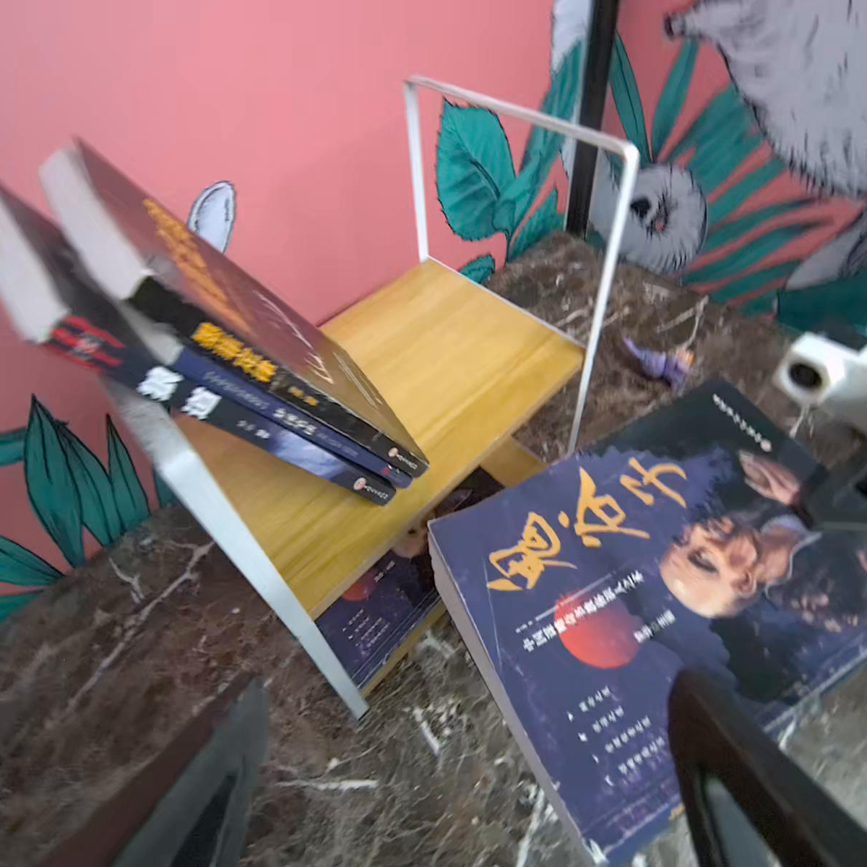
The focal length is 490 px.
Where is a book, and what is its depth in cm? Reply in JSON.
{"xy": [643, 564], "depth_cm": 24.2}
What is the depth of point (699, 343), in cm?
71.2
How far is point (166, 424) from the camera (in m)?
0.175
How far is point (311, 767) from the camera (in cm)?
41.6
